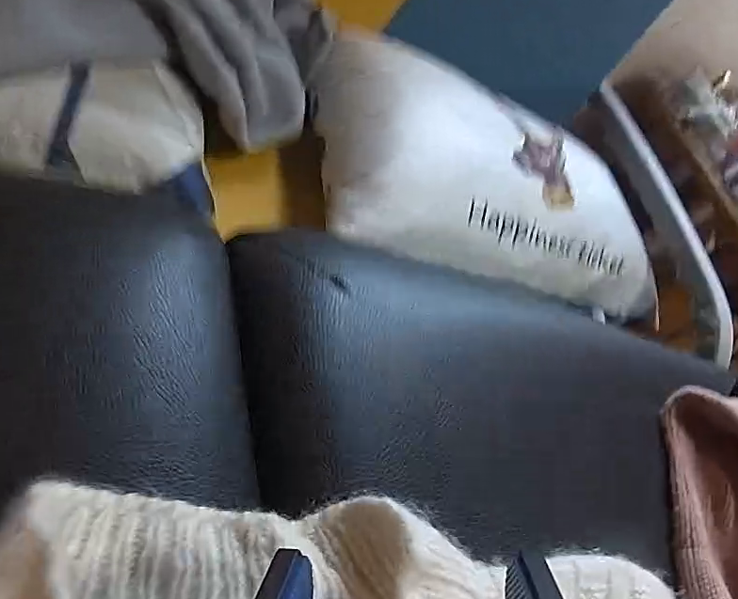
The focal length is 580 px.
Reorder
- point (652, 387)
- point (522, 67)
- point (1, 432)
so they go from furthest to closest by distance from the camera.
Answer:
point (522, 67), point (652, 387), point (1, 432)

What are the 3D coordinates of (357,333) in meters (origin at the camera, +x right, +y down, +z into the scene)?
(-0.005, 0.013, 0.231)

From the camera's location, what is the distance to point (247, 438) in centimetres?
19.1

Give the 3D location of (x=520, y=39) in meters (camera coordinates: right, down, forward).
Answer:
(0.199, -0.369, 0.728)

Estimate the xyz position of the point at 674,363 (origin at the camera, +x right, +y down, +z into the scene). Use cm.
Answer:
(22.7, 4.1, 38.7)

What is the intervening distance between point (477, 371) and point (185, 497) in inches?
5.72

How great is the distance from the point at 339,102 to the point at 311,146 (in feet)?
0.186

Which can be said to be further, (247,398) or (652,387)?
(652,387)

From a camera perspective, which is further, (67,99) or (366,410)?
(67,99)

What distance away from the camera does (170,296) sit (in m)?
0.195

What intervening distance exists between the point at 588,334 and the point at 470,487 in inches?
5.78

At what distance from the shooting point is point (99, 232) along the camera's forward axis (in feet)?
0.620

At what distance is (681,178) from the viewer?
3.802ft

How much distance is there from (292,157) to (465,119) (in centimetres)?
19.0

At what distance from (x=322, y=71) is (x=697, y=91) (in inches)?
39.58

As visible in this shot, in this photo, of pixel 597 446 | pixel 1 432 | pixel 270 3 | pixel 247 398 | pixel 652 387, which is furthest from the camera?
pixel 270 3

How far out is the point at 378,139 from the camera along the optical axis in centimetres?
55.1

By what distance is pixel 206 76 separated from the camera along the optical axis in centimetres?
41.9

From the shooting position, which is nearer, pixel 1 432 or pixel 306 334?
pixel 1 432

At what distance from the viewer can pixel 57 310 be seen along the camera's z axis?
0.550 ft

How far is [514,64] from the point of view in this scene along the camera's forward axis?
75.8cm

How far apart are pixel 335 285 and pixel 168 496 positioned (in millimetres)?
113

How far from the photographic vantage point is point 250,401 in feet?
0.661
